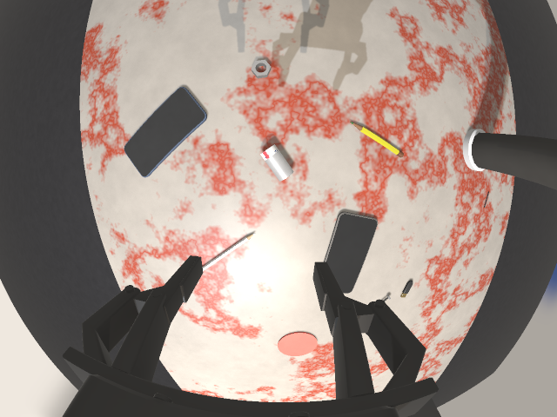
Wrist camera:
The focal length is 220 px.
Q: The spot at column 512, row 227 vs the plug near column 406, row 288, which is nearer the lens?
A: The plug near column 406, row 288
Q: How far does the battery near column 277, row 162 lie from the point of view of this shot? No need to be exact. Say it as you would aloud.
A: Thirty-one centimetres
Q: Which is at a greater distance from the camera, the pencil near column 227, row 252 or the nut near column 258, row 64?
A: The pencil
